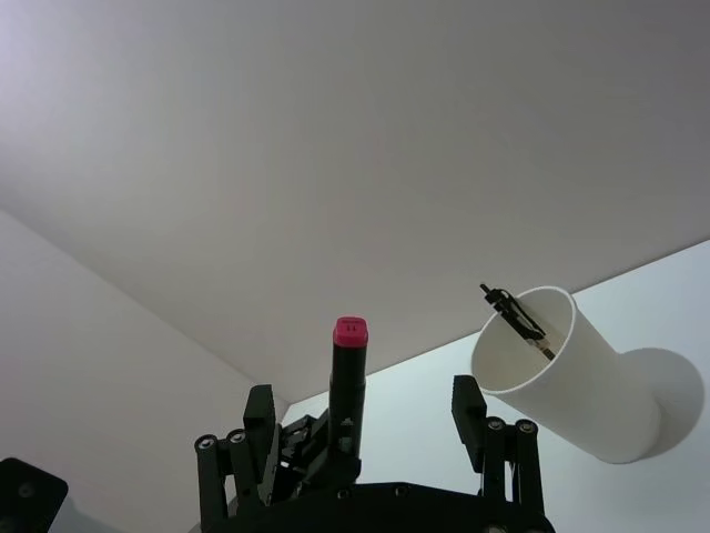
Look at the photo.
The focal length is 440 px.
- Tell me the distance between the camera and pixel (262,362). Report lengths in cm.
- The depth at pixel (262,362) is 92.4 centimetres.
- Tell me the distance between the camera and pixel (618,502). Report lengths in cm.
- The depth at pixel (618,502) is 30.3 centimetres.
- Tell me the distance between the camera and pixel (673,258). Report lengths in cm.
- The depth at pixel (673,258) is 38.0 centimetres.
